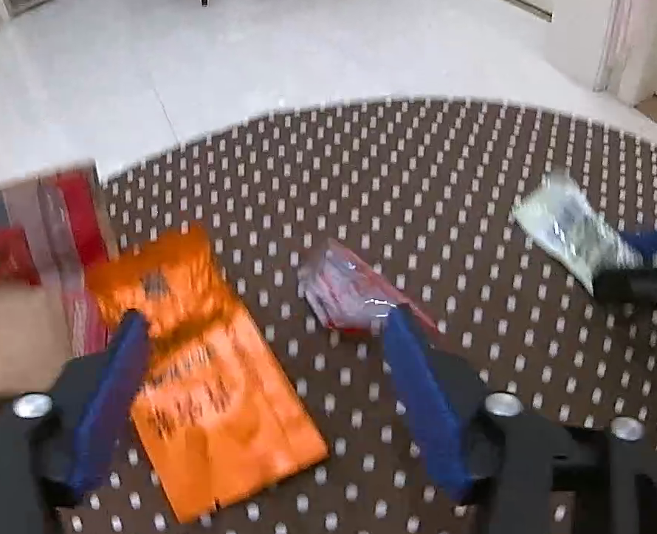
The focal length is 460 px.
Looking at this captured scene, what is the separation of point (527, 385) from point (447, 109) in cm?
17.7

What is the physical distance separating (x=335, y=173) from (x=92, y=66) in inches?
89.20

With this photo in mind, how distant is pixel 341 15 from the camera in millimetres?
2027

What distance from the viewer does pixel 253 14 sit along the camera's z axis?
2129mm

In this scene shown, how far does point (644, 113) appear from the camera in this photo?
1412 mm

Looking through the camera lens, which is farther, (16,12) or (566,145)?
(16,12)

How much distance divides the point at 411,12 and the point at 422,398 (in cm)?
235.8

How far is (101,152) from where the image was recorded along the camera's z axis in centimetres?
143.5

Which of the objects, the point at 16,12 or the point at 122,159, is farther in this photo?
the point at 16,12

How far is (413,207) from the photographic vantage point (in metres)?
0.221

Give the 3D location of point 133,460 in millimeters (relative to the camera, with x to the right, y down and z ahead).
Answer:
(-69, 75, 148)

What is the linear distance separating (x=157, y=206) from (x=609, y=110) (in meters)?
1.770

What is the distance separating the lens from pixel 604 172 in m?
0.230

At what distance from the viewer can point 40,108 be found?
1703mm

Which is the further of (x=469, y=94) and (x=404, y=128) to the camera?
(x=469, y=94)

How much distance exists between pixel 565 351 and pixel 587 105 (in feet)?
5.520

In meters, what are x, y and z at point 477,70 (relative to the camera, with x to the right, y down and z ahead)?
(0.619, -0.754, 1.629)

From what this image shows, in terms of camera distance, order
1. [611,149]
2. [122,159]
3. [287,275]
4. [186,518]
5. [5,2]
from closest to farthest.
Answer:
[186,518] < [287,275] < [611,149] < [122,159] < [5,2]

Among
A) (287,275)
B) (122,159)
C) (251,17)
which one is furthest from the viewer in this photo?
(251,17)

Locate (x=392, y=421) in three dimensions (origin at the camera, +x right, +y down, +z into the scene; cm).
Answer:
(2.4, 5.7, 15.9)

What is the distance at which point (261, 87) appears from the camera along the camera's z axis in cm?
161.7

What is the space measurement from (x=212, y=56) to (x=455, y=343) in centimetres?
199.3

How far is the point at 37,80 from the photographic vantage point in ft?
6.262
